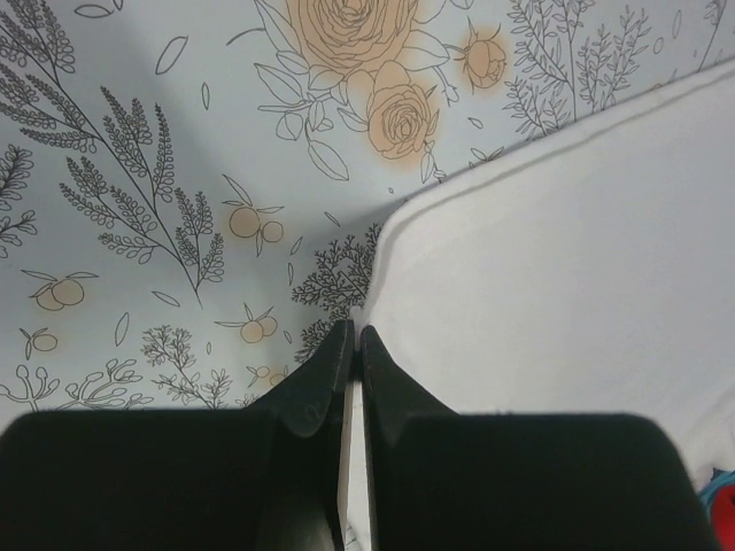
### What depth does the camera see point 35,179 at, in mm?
125 mm.

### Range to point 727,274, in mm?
350 mm.

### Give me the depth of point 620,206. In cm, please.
24.4 cm.

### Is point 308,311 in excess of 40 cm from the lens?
No.

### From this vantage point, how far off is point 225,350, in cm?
18.1 cm.

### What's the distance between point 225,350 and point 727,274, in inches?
15.1 in.

